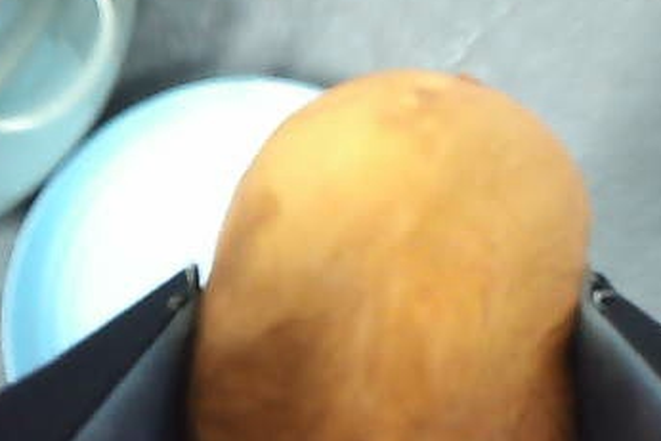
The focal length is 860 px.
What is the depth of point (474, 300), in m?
0.101
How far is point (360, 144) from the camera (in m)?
0.107
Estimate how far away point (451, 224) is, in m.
0.102
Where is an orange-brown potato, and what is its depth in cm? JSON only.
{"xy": [398, 298], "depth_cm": 9.8}
